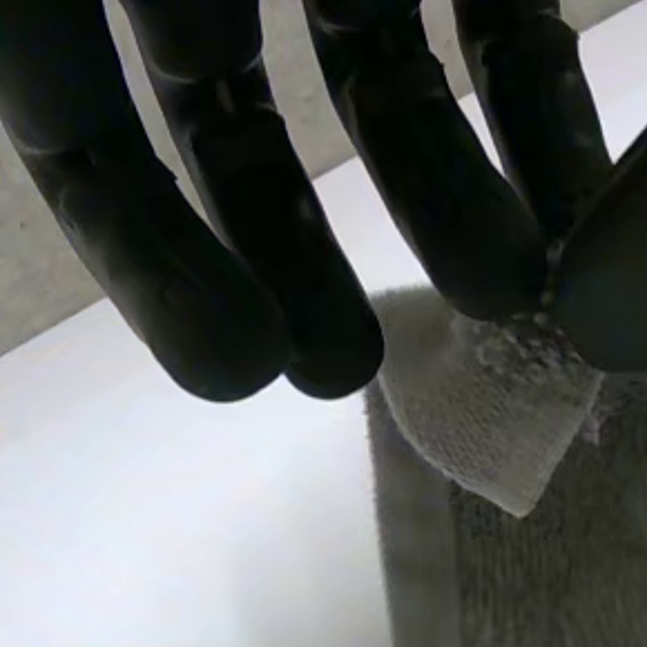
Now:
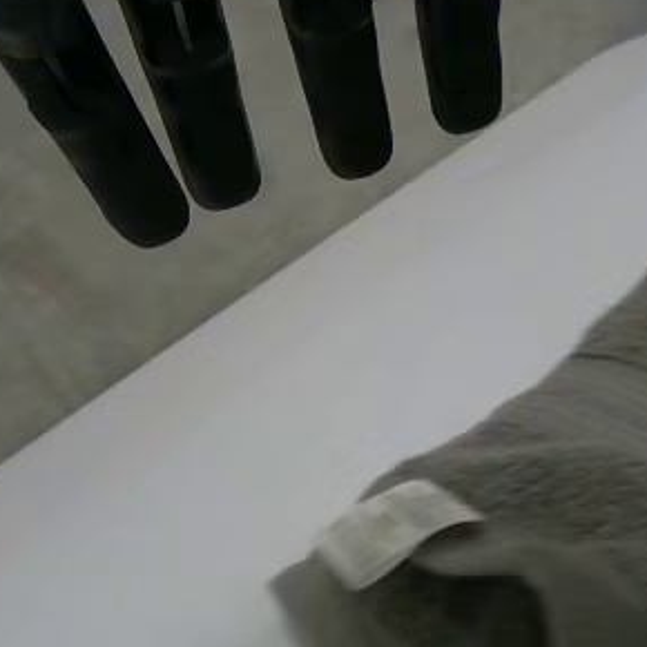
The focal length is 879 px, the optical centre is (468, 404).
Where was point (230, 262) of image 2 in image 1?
out of view
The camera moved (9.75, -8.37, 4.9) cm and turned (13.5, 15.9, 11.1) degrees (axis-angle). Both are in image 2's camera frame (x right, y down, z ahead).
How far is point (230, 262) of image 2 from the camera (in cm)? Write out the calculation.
Same point in image 1: out of view, so can't triangulate
Depth by eye ≈ 68.6 cm
